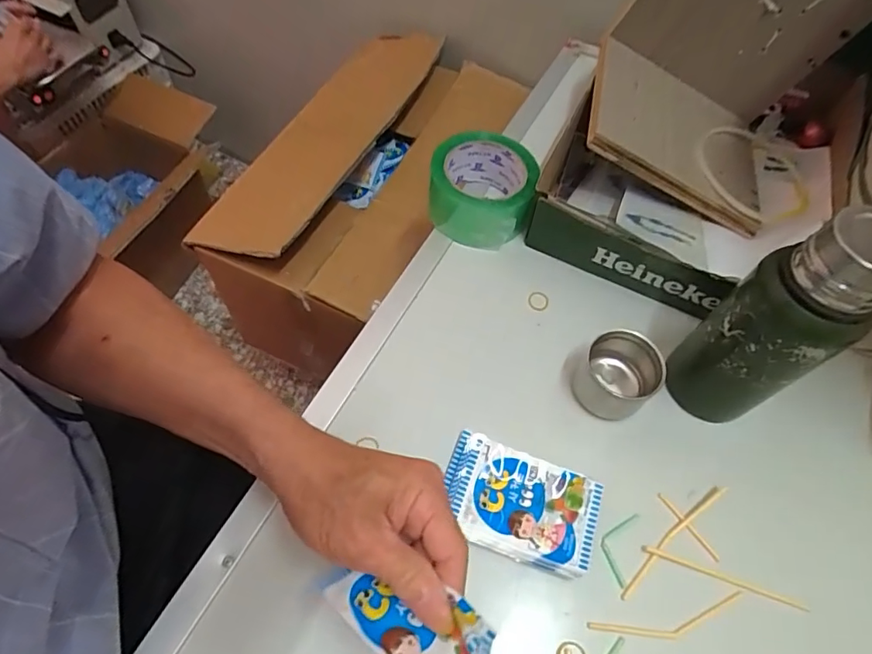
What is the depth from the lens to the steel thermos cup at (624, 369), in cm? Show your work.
Edge pixels: (571, 374), (665, 374)
True span across the view ≈ 7.7 cm
Span in the image = 665 - 571 = 94 px
Focal length ≈ 520 px
Distance from the camera = focal length * true span / span in the image = 520 * 7.7 / 94 = 42.6 cm
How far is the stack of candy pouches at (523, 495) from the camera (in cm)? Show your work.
Edge pixels: (444, 476), (595, 534)
True span across the view ≈ 12.1 cm
Span in the image = sqrt((595 - 444)^2 + (534 - 476)^2) = 162 px
Distance from the camera = focal length * true span / span in the image = 520 * 12.1 / 162 = 38.8 cm
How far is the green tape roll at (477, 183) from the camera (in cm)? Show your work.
Edge pixels: (483, 131), (483, 249)
True span across the view ≈ 11.8 cm
Span in the image = 249 - 131 = 118 px
Distance from the camera = focal length * true span / span in the image = 520 * 11.8 / 118 = 52.0 cm
